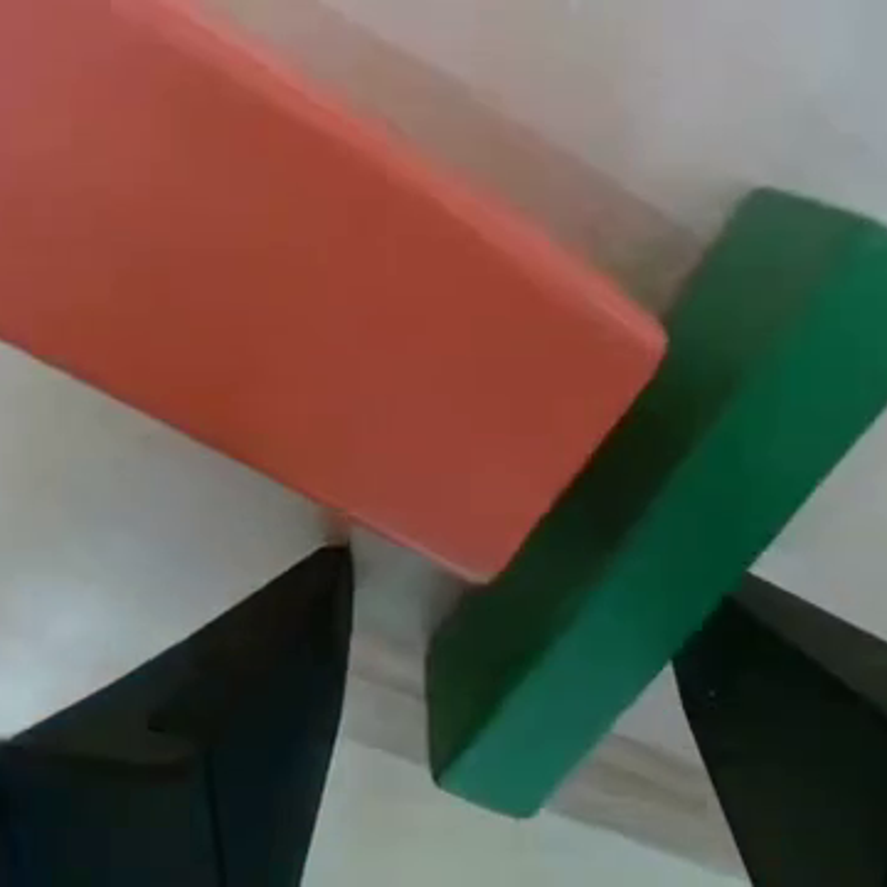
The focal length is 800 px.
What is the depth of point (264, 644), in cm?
7.6
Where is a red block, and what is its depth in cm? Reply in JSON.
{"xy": [232, 324], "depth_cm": 6.3}
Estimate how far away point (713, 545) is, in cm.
8.1
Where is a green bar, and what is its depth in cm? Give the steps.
Position in the image: (698, 503)
Endpoints: (431, 762), (879, 225)
Size in pixels = √((879 − 431)² + (762 − 225)²) = 699 px
Actual size ≈ 7.5 cm
Depth = focal length × actual size / size in pixels = 800 × 7.5 / 699 = 8.6 cm
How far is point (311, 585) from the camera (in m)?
0.090
